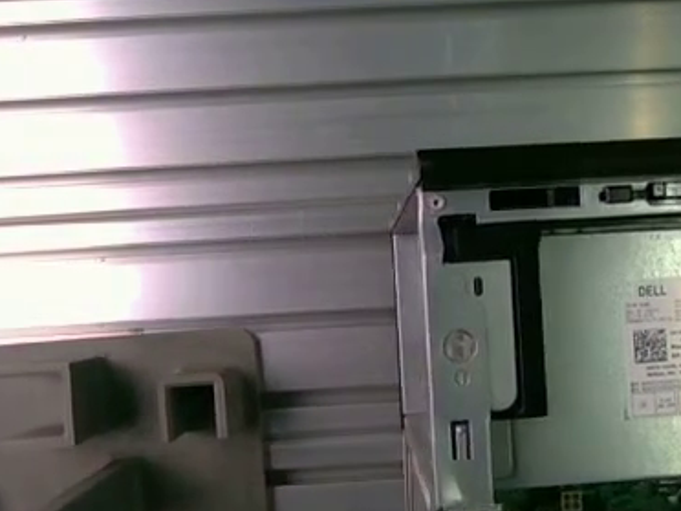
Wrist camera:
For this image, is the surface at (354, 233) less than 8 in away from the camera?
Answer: no
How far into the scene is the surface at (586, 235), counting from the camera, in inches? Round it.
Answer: 9 in
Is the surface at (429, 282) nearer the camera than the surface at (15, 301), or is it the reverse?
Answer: the surface at (429, 282)
